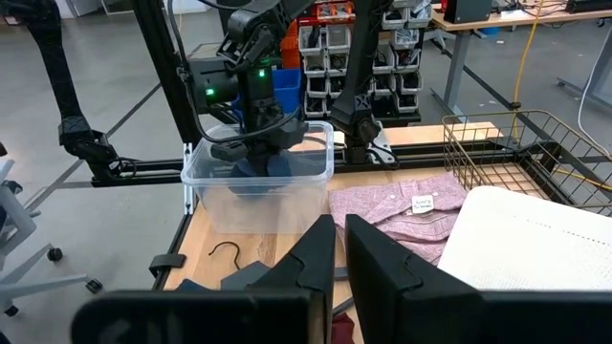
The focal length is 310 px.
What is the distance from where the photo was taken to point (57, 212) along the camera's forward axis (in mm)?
1945

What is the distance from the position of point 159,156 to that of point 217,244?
2.063m

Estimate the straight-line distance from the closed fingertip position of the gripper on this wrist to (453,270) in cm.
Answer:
20.5

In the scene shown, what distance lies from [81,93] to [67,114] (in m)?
3.663

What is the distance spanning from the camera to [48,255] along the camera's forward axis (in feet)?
5.364

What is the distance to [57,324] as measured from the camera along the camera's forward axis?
134.6 centimetres

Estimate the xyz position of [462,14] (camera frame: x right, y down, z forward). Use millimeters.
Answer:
(957, -980, 1885)

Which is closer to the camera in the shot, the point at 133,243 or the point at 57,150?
the point at 133,243

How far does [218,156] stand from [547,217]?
420 millimetres

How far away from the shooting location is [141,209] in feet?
6.270

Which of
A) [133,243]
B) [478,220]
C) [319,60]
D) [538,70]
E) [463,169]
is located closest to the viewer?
[478,220]

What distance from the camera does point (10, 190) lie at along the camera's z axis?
1172 mm

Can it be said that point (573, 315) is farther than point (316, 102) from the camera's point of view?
No

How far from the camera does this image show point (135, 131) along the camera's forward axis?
2725 mm

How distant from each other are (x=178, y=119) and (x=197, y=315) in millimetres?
655

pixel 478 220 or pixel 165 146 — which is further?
pixel 165 146

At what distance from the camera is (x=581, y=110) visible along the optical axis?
2.451 m

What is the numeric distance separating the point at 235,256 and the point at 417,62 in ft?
6.663

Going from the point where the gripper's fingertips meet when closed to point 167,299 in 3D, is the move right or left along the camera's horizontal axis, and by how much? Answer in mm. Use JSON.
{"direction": "left", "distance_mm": 26}

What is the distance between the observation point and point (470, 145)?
72.0cm

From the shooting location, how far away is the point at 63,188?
2143 mm

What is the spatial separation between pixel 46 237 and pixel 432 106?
2922 millimetres

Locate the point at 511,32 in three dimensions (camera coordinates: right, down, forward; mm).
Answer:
(2757, -1904, 4129)

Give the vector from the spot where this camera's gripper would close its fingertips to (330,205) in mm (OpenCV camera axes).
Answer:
(32, 41, 464)

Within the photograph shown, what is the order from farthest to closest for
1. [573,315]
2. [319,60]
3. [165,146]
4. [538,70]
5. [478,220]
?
[538,70] > [165,146] > [319,60] > [478,220] > [573,315]

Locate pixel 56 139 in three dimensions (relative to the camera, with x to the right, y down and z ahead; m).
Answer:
(-2.222, -0.308, 2.711)

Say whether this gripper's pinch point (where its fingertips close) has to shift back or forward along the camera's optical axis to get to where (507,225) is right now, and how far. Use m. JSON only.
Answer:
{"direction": "forward", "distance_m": 0.216}
